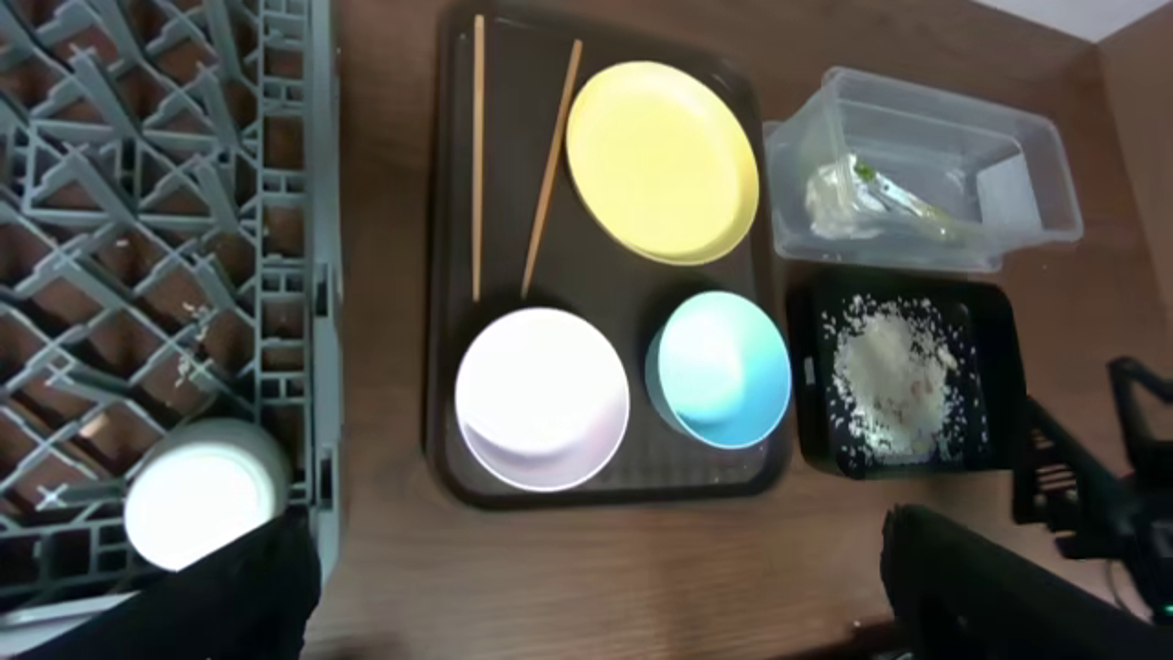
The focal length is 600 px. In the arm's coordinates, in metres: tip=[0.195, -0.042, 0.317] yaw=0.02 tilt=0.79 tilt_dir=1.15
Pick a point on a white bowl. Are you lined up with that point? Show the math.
White bowl: pixel (209, 488)
Going straight down, the gripper lands at: (388, 492)
Offset right in the picture ≈ -0.087 m
Offset up in the picture ≈ 0.004 m
Picture right, in the arm's axes = (cos(yaw), sin(yaw)) = (cos(0.02), sin(0.02)) = (1.000, 0.020)
Picture up, in the arm's axes = (-sin(yaw), cos(yaw)) = (-0.020, 1.000)
Move = offset right × picture right + offset up × picture up = -0.087 × (1.000, 0.020) + 0.004 × (-0.020, 1.000) = (-0.087, 0.002) m
Target = tip + move = (0.195, -0.042) + (-0.087, 0.002) = (0.108, -0.040) m
Distance to move = √((-0.087)² + 0.002²) = 0.087 m
Lined up (within 0.02 m)? 0.087 ≥ 0.02, so no
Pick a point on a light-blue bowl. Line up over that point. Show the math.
Light-blue bowl: pixel (719, 360)
Going straight down, the gripper lands at: (388, 492)
Offset right in the picture ≈ 0.251 m
Offset up in the picture ≈ 0.107 m
Picture right, in the arm's axes = (cos(yaw), sin(yaw)) = (cos(0.02), sin(0.02)) = (1.000, 0.020)
Picture up, in the arm's axes = (-sin(yaw), cos(yaw)) = (-0.020, 1.000)
Move = offset right × picture right + offset up × picture up = 0.251 × (1.000, 0.020) + 0.107 × (-0.020, 1.000) = (0.249, 0.112) m
Target = tip + move = (0.195, -0.042) + (0.249, 0.112) = (0.444, 0.070) m
Distance to move = √(0.249² + 0.112²) = 0.273 m
Lined up before the move (within 0.02 m)? 0.273 ≥ 0.02, so no
